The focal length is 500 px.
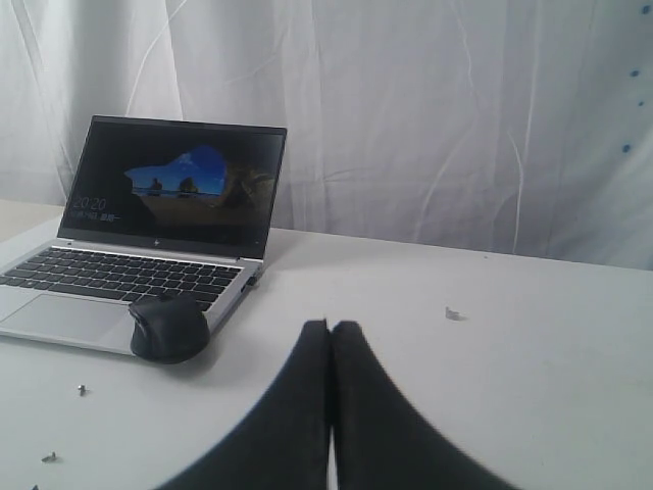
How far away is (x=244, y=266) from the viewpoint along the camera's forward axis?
0.634m

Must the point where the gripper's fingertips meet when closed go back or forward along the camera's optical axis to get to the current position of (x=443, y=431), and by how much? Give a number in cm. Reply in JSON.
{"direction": "forward", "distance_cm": 27.9}

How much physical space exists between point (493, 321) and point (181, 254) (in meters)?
0.398

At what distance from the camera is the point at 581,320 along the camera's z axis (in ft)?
1.855

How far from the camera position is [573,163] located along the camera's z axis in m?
0.749

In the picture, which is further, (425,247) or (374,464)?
(425,247)

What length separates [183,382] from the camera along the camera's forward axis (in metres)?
0.446

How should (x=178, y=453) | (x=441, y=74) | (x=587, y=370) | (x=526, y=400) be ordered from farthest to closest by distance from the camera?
(x=441, y=74)
(x=587, y=370)
(x=526, y=400)
(x=178, y=453)

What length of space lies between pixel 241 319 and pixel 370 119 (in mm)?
404

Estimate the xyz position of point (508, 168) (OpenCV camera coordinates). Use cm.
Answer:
(28.1, -8.1, 77.4)

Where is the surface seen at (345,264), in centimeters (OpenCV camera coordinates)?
(2.7, 5.9, 68.5)

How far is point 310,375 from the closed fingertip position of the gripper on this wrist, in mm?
31

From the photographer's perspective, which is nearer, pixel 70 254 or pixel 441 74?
pixel 70 254

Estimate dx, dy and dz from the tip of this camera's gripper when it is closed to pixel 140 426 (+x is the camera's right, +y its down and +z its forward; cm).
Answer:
(-14.7, 12.8, 27.7)

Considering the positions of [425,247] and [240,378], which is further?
[425,247]

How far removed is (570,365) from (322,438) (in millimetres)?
487

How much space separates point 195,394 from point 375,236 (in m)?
0.490

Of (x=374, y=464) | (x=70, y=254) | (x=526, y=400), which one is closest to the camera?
(x=374, y=464)

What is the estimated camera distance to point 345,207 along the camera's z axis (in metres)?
0.858

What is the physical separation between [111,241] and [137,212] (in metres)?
0.051

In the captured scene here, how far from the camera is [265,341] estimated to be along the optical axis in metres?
0.507

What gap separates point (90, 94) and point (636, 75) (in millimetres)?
861

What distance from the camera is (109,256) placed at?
657 millimetres

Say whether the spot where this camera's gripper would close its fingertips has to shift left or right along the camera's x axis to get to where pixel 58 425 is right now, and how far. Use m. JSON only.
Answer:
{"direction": "left", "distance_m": 0.210}

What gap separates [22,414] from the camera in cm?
40.5

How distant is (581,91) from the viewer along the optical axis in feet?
2.340

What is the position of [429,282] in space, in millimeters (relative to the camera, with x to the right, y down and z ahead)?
(133, 77, 642)
